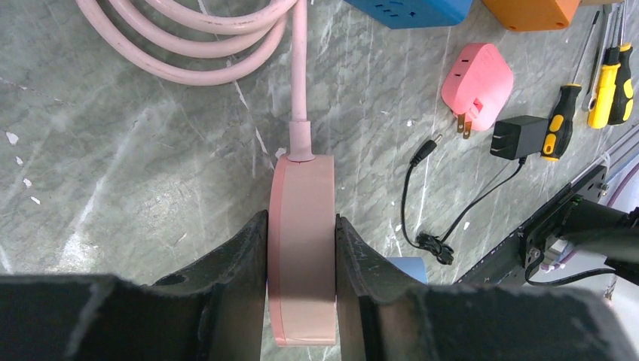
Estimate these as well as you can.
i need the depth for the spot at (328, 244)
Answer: I'd say 13.1 cm.
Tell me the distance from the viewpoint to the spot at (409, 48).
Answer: It's roughly 23.2 cm from the lens.
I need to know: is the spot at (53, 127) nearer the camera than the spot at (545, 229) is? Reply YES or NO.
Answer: YES
